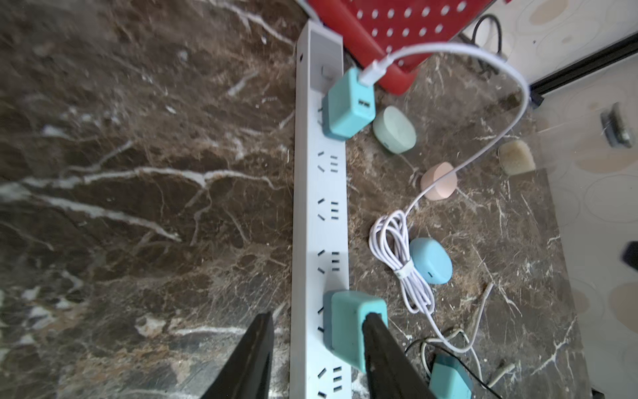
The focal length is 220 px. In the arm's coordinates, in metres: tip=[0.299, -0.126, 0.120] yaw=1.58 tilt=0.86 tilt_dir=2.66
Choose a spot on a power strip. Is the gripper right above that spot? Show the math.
Power strip: at (320, 374)
Going straight down, the gripper lands at: (254, 295)
Offset right in the picture ≈ 0.048 m
Offset up in the picture ≈ -0.053 m
Picture right, in the arm's axes = (cos(yaw), sin(yaw)) = (cos(1.58), sin(1.58)) = (-0.009, 1.000)
Picture up, in the arm's axes = (-sin(yaw), cos(yaw)) = (-1.000, -0.009)
Move = offset right × picture right + offset up × picture up = 0.048 × (-0.009, 1.000) + (-0.053) × (-1.000, -0.009) = (0.053, 0.048) m
New position = tip + move = (0.299, -0.126) + (0.053, 0.048) = (0.352, -0.078) m
Distance to move = √(0.053² + 0.048²) = 0.072 m
Lined up (within 0.02 m)? 0.072 ≥ 0.02, so no
